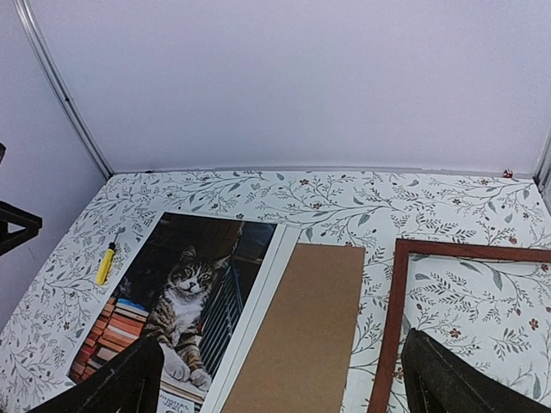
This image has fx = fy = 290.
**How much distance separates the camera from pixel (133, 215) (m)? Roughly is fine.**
0.63m

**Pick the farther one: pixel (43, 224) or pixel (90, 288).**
Pixel (43, 224)

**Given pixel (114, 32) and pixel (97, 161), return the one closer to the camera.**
Pixel (114, 32)

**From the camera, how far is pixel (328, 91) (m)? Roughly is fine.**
0.50m

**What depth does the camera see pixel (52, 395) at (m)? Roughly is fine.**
0.33m

